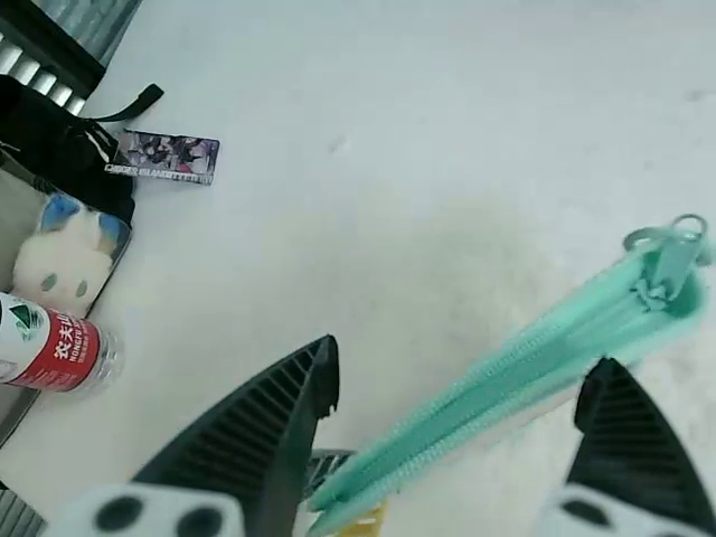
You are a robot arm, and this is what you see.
more distant of pixel x=402, y=393 / the plush toy at x=62, y=254: the plush toy at x=62, y=254
3D dist the card at x=162, y=156 to the pouch at x=526, y=365: 0.451m
the pouch at x=526, y=365 or the red-labelled bottle at x=50, y=342 nearer camera: the pouch
spatial distance pixel x=684, y=195 to pixel x=402, y=393: 0.239m
pixel x=639, y=411 z distance from camera: 0.101m
spatial distance the red-labelled bottle at x=50, y=342 to the plush toy at x=62, y=254: 0.089m
range pixel x=365, y=441 to pixel x=68, y=455: 0.276m
